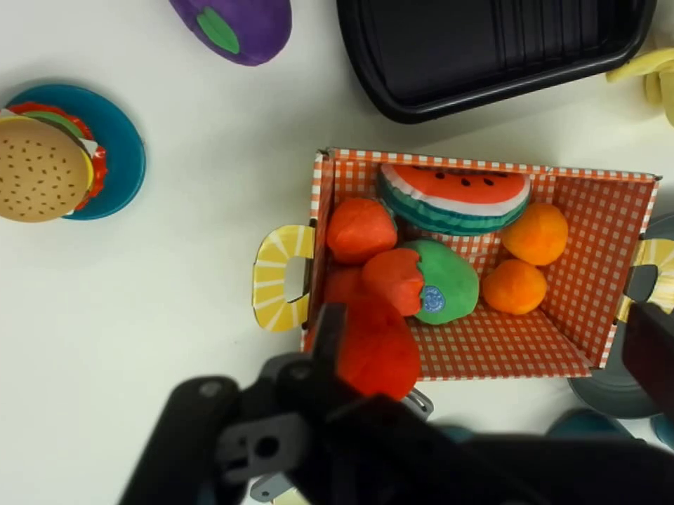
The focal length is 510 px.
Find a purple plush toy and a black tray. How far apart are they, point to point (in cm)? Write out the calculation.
Purple plush toy: at (243, 27), depth ≈ 32.3 cm
Black tray: at (449, 55), depth ≈ 41.7 cm
Offset in the image plane ≈ 14.2 cm
Depth offset = 41.7 - 32.3 = 9.4 cm
Distance = √(offset in the image plane² + depth offset²) = √(14.2² + 9.4²) = 17.0 cm
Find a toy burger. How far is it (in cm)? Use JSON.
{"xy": [53, 163], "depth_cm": 33.1}
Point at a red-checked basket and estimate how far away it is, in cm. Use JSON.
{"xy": [549, 342], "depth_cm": 46.9}
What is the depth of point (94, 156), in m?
0.37
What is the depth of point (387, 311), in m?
0.38
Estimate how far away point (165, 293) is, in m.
0.45
